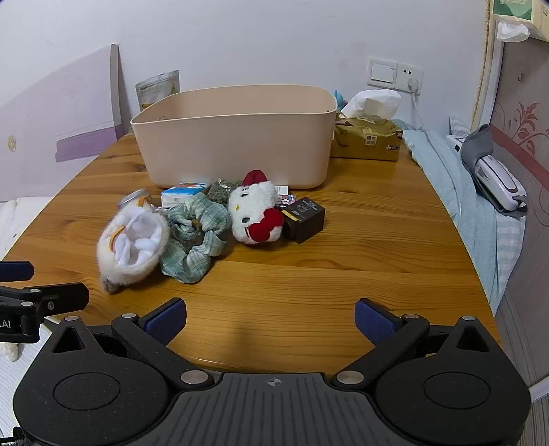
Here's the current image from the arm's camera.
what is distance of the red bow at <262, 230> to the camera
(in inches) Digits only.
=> 10
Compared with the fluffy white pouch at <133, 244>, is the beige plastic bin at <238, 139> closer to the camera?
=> No
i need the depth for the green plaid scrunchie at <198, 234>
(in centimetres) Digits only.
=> 27
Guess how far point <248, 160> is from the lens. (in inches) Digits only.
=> 13
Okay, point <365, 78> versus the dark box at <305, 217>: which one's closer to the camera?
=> dark box at <305, 217>
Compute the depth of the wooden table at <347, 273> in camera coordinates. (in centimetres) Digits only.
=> 26
